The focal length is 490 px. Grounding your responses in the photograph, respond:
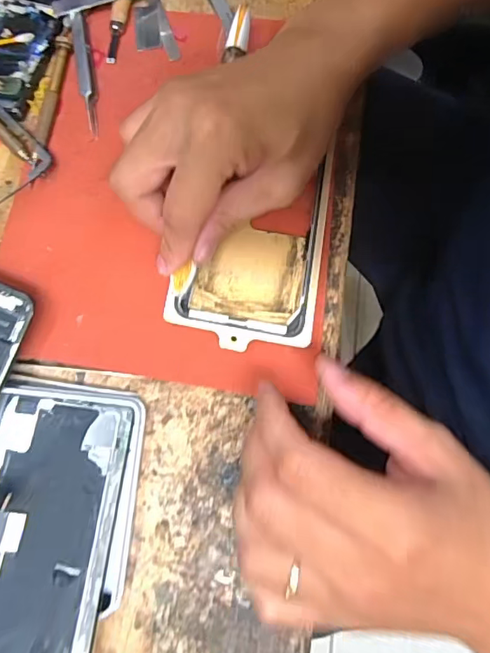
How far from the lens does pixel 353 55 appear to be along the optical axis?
22.7cm

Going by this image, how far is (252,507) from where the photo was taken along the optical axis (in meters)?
0.238

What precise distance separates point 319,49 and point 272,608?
0.835 ft

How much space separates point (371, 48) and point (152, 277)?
177 millimetres

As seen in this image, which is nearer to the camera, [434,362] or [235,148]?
[235,148]

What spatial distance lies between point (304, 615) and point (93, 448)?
12.6cm

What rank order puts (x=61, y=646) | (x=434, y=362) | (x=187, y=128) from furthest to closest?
(x=434, y=362), (x=61, y=646), (x=187, y=128)

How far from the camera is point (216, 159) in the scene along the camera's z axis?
20.8cm

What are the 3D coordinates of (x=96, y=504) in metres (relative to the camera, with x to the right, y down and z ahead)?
(-0.078, 0.086, 0.276)

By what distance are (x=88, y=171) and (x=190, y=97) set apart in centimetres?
12.1

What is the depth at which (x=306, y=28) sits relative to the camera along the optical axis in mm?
227

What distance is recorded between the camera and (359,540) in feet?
0.747

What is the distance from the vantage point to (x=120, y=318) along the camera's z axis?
290 millimetres

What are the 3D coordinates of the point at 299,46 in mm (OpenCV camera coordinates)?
(28, -142, 222)

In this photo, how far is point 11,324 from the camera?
0.885ft

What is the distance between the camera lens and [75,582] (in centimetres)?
26.8

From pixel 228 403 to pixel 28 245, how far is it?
0.155 metres

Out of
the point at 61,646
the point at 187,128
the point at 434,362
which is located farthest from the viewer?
the point at 434,362

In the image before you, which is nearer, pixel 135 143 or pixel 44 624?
pixel 135 143

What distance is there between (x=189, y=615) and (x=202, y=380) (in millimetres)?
113

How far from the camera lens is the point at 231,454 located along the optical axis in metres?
0.295

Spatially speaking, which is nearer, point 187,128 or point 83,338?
point 187,128

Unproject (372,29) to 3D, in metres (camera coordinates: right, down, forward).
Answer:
(0.065, -0.151, 0.225)
